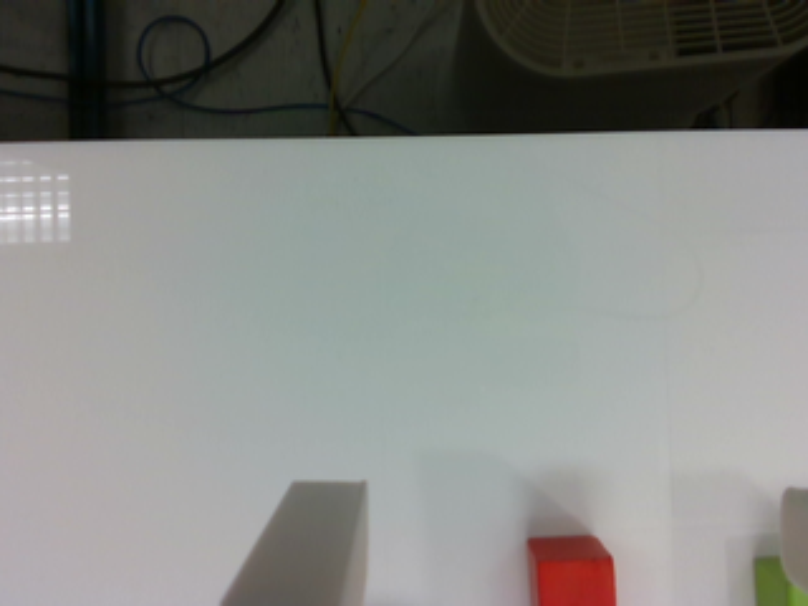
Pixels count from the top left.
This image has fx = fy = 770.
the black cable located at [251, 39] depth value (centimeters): 124.2
